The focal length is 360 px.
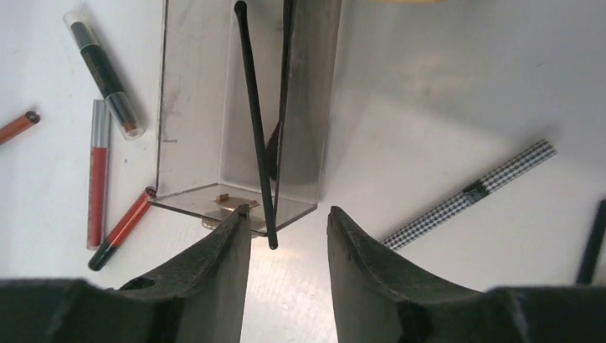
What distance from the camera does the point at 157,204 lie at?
0.200 meters

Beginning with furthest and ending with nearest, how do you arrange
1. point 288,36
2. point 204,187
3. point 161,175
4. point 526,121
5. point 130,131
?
point 130,131, point 204,187, point 161,175, point 526,121, point 288,36

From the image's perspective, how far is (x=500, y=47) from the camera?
0.611 feet

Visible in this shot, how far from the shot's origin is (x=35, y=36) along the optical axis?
0.333 metres

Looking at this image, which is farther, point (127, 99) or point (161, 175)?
point (127, 99)

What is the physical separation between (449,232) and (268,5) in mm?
179

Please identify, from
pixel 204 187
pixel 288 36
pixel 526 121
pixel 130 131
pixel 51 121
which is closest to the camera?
pixel 288 36

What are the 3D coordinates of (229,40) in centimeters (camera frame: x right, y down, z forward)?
(-5.1, -9.0, 24.6)

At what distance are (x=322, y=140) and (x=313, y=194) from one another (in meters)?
0.034

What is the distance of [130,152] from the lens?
0.296m

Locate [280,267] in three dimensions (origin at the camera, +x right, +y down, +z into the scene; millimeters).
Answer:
(-16, 66, 249)

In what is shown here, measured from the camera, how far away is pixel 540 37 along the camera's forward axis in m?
0.179

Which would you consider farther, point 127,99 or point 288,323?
point 127,99

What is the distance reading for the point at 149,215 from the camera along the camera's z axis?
0.964ft

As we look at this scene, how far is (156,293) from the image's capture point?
64 mm

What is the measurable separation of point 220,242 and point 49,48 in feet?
1.107

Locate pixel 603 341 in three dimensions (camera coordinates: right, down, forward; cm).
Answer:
(2.6, 1.5, 3.1)

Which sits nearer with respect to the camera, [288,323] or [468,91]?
[468,91]

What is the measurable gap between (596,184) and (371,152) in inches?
4.33

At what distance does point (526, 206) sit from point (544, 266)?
3.2 cm

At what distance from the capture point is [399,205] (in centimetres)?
21.4

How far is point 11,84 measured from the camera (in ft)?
1.164

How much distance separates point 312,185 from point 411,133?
0.215 feet
